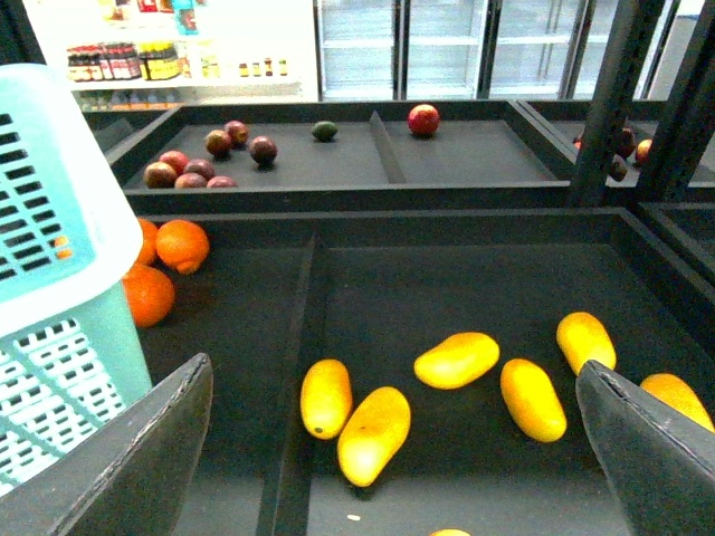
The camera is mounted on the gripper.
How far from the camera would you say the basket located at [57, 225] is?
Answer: approximately 16.6 in
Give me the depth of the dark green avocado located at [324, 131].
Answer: approximately 56.2 in
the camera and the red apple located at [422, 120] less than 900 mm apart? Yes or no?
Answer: no
